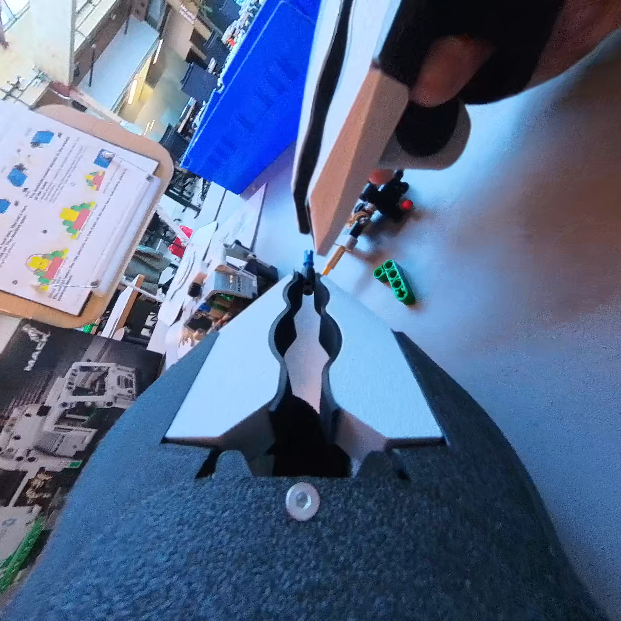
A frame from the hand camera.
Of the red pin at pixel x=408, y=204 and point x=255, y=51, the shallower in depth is the red pin at pixel x=408, y=204.
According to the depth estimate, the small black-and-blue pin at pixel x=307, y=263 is 14.2 cm from the camera.
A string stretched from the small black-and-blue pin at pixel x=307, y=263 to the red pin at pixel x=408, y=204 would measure 8.0 cm.
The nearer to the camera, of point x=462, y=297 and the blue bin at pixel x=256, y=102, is point x=462, y=297.
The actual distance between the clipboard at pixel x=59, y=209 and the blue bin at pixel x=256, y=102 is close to 35.3 cm.
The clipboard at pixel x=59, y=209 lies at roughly 43.3 cm from the camera.
